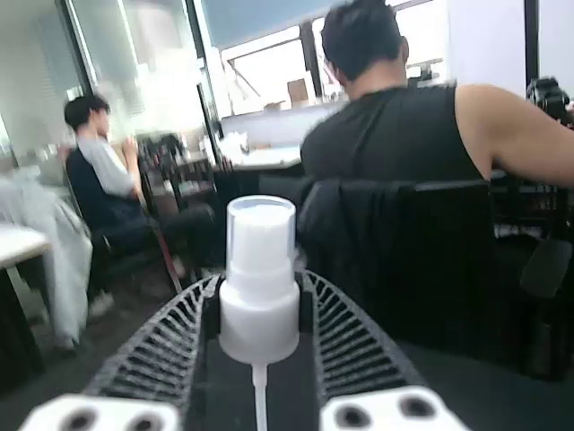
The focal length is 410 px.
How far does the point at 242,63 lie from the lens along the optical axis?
299.2cm

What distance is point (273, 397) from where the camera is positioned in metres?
0.45

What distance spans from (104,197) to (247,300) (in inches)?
73.09

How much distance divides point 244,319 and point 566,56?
2181 millimetres

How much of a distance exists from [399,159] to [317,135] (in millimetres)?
184

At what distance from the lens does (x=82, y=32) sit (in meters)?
2.93

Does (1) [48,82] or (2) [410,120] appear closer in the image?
(2) [410,120]

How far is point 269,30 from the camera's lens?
2.77 m

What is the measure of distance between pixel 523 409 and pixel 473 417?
0.155ft

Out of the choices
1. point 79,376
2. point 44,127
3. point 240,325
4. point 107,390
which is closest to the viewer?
point 107,390

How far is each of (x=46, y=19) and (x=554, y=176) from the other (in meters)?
3.09

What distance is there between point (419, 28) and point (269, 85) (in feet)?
3.57

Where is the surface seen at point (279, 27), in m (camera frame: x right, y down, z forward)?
(-0.020, -1.207, 2.707)

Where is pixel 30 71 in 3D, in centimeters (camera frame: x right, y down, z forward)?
(-162.0, -88.7, 261.8)

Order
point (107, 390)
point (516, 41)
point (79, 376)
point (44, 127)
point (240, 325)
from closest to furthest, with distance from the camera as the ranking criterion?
1. point (107, 390)
2. point (240, 325)
3. point (79, 376)
4. point (516, 41)
5. point (44, 127)

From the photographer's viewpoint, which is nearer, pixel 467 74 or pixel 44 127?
pixel 467 74

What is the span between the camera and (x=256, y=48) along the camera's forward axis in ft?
9.38

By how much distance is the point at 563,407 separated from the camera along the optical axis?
1.253ft

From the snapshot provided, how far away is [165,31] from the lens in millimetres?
3056

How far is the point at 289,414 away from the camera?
42.6 centimetres

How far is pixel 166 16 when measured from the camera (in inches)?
119.60

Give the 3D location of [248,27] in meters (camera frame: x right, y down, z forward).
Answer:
(-0.236, -1.280, 2.869)

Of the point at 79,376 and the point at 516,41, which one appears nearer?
the point at 79,376
